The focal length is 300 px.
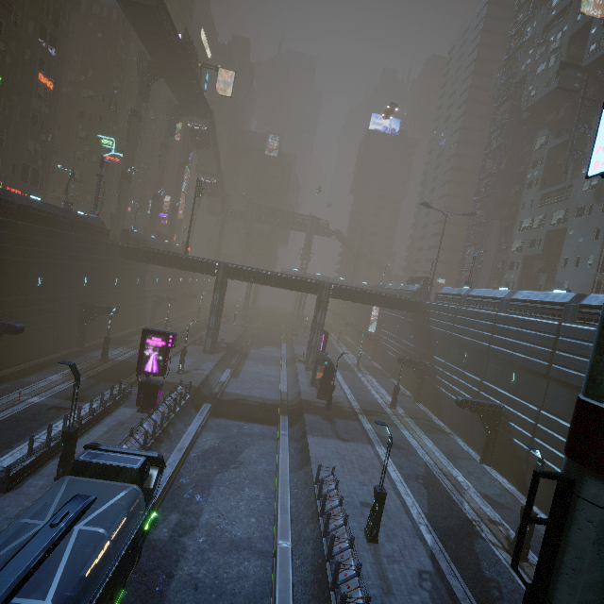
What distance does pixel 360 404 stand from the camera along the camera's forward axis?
31.7 metres

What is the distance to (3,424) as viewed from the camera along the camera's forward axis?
57.9 ft

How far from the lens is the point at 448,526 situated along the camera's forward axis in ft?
53.2

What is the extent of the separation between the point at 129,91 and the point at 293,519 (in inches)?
2564

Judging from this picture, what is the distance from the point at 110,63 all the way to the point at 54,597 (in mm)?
60443

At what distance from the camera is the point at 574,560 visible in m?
5.18

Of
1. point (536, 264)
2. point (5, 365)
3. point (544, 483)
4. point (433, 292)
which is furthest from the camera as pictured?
point (433, 292)

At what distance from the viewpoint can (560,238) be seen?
39969 mm

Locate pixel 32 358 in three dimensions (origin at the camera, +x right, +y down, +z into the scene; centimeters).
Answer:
(-2428, 506, 2722)

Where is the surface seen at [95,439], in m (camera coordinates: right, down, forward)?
(-12.21, 8.13, 17.88)

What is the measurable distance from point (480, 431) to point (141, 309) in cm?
4609

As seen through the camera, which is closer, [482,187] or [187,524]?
[187,524]

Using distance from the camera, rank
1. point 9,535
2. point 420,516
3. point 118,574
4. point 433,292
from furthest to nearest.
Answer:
point 433,292
point 420,516
point 118,574
point 9,535

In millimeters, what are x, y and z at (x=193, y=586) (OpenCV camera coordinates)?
(-4229, 11137, 11820)

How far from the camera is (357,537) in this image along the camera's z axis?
14320mm

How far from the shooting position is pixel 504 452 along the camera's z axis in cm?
2280

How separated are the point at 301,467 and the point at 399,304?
2588 centimetres

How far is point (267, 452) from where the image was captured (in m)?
21.8

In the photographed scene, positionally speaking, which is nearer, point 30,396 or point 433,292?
point 30,396

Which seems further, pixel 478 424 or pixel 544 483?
pixel 478 424

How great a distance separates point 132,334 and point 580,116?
62.0 m

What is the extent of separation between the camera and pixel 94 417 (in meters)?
19.1

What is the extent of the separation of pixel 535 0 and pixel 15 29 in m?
69.9
